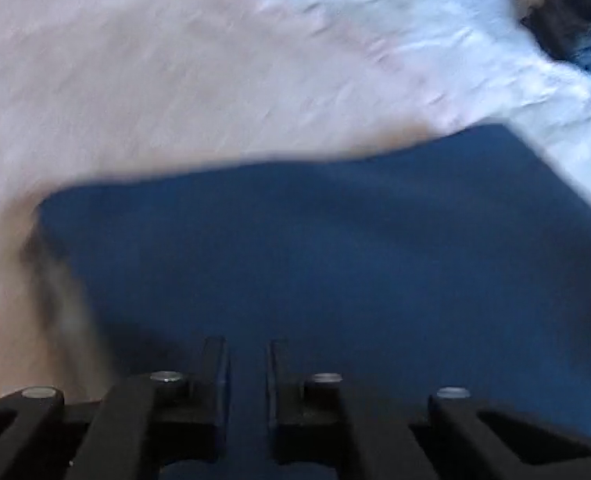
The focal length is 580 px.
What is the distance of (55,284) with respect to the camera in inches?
8.58

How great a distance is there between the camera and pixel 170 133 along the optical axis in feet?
1.088

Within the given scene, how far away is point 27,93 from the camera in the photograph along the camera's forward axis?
0.328m

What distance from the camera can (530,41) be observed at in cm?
80.8

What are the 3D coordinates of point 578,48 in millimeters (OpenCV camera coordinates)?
(409, -268, 734)

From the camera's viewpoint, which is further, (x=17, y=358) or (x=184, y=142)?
(x=184, y=142)

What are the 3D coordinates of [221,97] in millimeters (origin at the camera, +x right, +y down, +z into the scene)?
(-49, -95, 378)

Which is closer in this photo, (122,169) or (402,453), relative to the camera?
(402,453)

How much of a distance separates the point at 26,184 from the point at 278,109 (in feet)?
0.606

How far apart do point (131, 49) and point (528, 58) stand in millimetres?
522

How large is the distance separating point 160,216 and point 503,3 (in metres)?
0.865

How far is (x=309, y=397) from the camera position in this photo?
105mm

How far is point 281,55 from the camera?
1.502 ft

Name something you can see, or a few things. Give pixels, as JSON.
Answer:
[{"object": "folded dark blue garment", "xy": [344, 274]}]

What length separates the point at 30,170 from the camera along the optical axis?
0.270 m

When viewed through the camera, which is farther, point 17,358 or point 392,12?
point 392,12

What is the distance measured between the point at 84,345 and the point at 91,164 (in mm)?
123

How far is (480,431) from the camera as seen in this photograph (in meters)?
0.083
